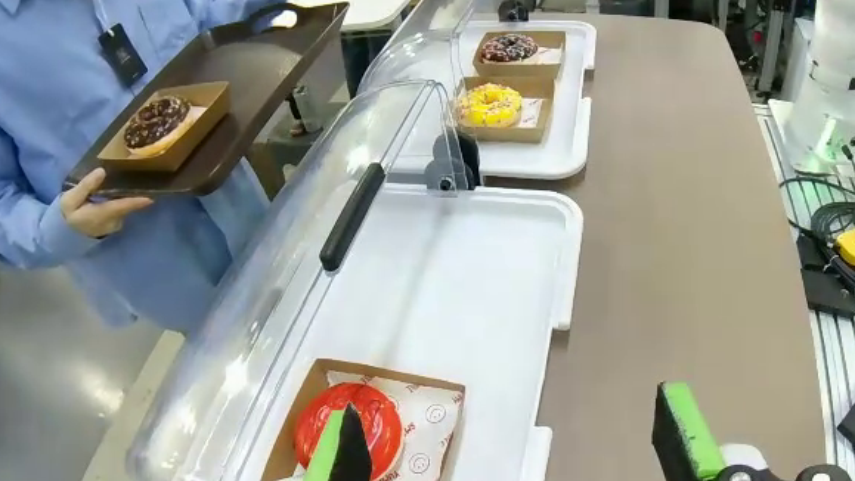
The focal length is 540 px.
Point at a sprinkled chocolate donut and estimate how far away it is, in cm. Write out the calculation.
Position in the image: (508, 45)
Opposite edges: (479, 47), (538, 47)
Span in pixels = 538 - 479 = 59 px
True span: about 9.6 cm
Depth = focal length * true span / span in pixels = 540 * 9.6 / 59 = 87.9 cm
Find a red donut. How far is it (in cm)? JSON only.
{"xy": [383, 425], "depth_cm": 41.6}
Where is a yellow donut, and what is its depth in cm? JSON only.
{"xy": [489, 105], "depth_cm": 72.1}
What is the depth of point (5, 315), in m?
1.817
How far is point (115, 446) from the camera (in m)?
1.381
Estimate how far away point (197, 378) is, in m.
0.315
